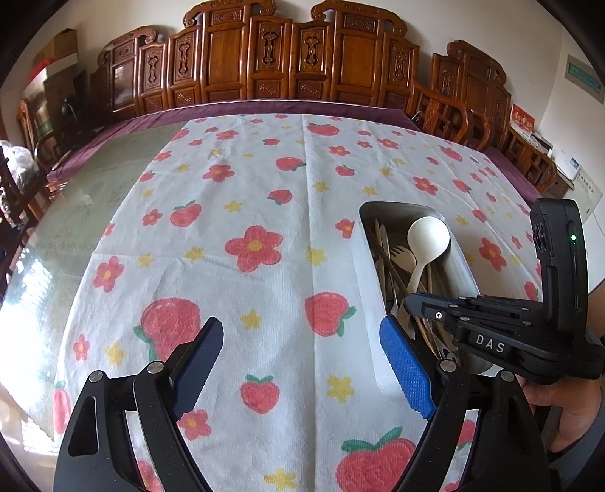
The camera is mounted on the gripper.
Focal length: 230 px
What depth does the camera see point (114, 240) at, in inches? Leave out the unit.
10.6
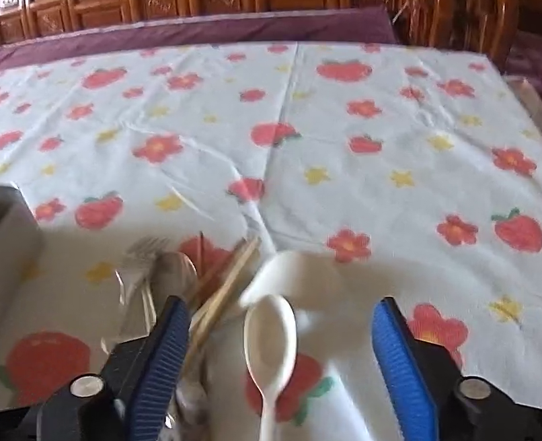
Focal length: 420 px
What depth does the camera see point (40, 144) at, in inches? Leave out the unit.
18.7
